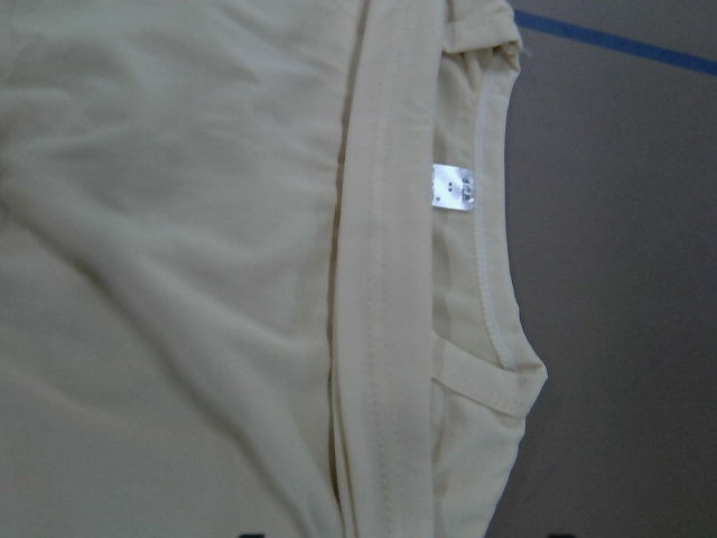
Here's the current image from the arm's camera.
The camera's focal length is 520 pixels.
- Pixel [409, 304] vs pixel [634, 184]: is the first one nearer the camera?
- yes
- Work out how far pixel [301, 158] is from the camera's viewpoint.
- 21.1 centimeters
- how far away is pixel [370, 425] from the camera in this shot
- 19.0 centimeters
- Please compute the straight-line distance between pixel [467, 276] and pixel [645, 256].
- 9.8 centimeters
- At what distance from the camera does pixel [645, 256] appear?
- 25.1 centimeters
